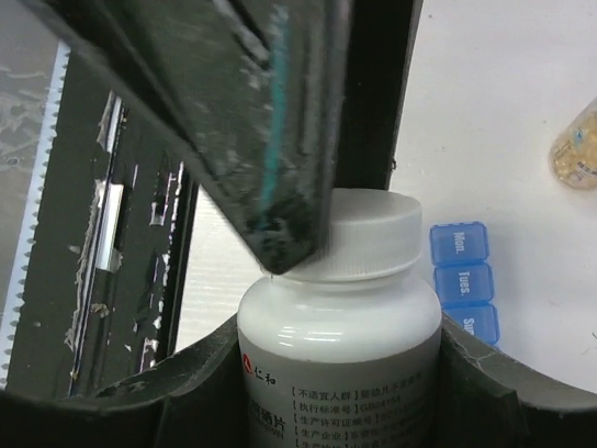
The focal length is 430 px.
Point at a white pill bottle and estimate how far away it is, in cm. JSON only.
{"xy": [339, 332], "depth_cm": 8.4}
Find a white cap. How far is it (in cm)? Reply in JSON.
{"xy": [375, 224], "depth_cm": 8.3}
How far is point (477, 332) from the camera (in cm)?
28.6
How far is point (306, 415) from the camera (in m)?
0.087
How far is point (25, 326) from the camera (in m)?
0.326
